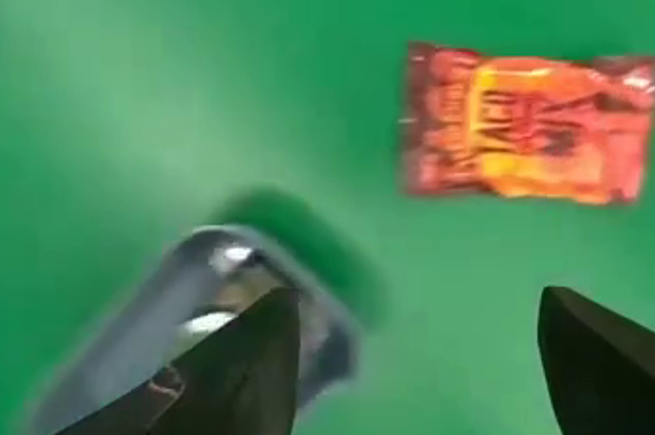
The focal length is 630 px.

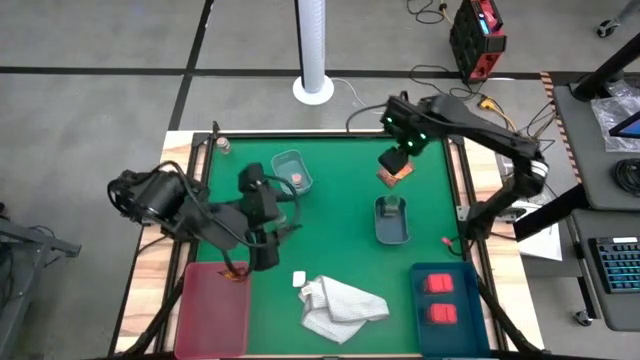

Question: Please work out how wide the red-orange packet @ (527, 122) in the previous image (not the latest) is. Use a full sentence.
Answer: For the red-orange packet @ (527, 122) in the previous image (not the latest), the width is 71mm.

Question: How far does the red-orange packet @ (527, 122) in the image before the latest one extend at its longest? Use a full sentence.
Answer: Judging from the image, the red-orange packet @ (527, 122) in the image before the latest one is about 124mm long.

